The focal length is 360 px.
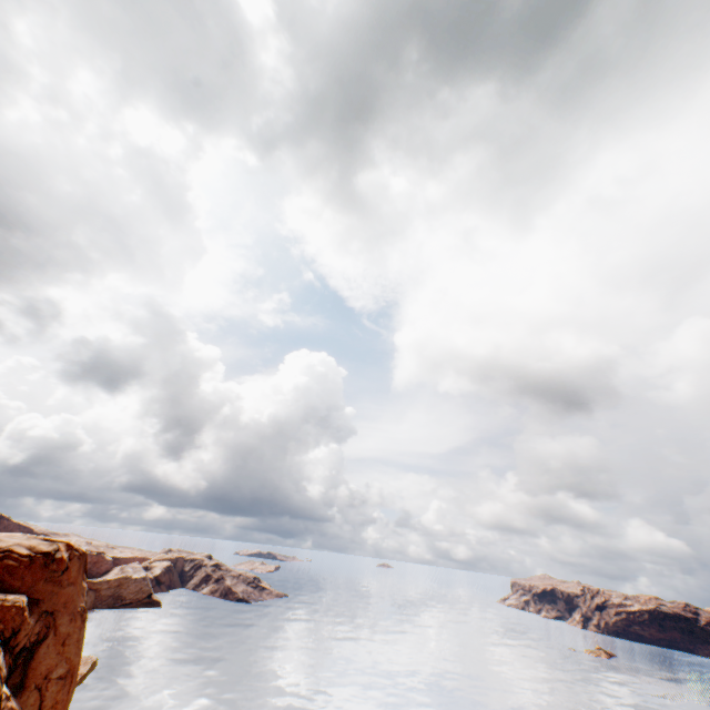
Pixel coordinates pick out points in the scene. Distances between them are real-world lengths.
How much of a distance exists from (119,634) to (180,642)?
43.2 feet

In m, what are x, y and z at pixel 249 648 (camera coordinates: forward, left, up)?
(75.19, 22.44, -62.15)

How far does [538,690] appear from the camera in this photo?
234 ft

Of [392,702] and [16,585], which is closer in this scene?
[16,585]

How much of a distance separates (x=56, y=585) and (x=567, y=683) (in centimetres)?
9932

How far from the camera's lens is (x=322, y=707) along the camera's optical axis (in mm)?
54000

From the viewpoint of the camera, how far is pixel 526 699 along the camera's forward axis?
66250 mm

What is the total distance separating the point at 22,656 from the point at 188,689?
33202 millimetres

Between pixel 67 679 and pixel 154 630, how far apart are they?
172ft

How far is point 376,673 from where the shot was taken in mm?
69750

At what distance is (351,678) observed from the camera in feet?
217

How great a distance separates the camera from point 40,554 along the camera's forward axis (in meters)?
37.7

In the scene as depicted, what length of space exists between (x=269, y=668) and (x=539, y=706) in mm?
49581

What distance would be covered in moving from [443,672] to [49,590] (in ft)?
249

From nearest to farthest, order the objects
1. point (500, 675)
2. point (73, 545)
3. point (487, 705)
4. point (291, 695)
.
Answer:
point (73, 545), point (291, 695), point (487, 705), point (500, 675)

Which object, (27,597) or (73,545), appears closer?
(27,597)

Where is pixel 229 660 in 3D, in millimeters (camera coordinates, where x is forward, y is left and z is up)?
(67438, 23919, -58059)

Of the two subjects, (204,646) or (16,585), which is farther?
(204,646)

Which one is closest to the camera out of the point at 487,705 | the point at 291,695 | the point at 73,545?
the point at 73,545

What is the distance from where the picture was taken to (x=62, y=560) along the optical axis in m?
39.4

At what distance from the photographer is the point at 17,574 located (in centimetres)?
3491

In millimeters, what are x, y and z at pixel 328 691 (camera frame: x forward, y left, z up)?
(59406, 4363, -56343)

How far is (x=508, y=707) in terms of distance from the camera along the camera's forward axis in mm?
61906
